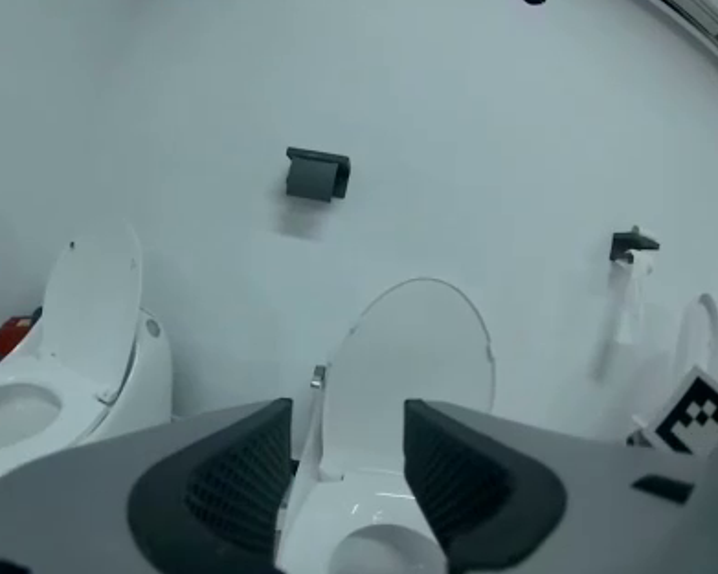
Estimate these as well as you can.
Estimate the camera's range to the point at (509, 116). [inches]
The camera is 29.9 inches from the point at (509, 116).
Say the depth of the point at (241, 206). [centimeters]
79.9 centimeters from the camera.
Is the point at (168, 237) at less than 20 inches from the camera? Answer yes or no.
No.
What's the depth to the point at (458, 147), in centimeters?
Maybe 77.5 centimeters.
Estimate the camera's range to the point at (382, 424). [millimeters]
Somewhere near 543 millimeters.
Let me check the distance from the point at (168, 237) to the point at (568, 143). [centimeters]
141.8 centimeters or so.
